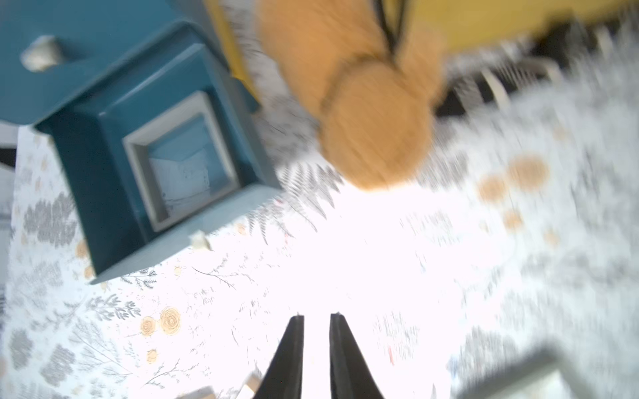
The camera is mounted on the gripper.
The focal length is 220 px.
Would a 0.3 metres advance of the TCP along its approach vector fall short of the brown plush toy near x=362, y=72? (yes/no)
No
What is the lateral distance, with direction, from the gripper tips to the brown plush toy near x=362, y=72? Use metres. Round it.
Right by 0.04 metres
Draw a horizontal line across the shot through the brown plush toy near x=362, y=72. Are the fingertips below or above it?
Below
